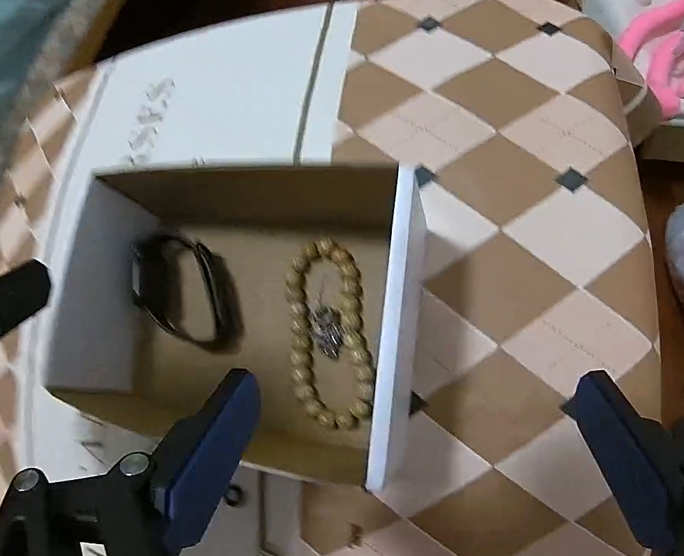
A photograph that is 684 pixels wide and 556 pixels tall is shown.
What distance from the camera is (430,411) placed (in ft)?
0.659

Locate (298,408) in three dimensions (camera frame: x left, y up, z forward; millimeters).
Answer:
(24, -67, 217)

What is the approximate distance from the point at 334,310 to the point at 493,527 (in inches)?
5.43

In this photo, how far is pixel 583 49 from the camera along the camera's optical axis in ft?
0.723

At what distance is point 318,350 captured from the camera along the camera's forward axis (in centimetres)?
22.1

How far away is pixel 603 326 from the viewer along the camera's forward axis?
185mm

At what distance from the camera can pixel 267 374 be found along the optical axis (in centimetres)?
22.6

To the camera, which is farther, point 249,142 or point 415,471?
point 249,142

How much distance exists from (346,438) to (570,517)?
12.1cm

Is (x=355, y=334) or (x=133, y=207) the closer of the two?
(x=355, y=334)

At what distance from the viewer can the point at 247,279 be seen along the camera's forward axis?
0.793 feet

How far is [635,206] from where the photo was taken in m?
0.192

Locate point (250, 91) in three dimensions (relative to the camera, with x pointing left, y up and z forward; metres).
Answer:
(0.069, 0.130, 0.280)

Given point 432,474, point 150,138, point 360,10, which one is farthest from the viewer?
point 150,138

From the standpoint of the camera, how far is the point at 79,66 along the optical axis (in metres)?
0.513

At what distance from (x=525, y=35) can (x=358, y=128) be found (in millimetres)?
132

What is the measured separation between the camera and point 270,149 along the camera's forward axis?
26.2 cm

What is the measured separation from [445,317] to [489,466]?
3.09 inches

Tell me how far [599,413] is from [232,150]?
0.841 ft

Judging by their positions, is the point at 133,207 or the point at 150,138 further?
the point at 150,138

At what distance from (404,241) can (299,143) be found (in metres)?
0.137

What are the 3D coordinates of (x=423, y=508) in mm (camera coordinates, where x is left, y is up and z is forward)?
(-36, -115, 190)

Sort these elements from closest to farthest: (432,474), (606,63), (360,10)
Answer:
(432,474) → (606,63) → (360,10)
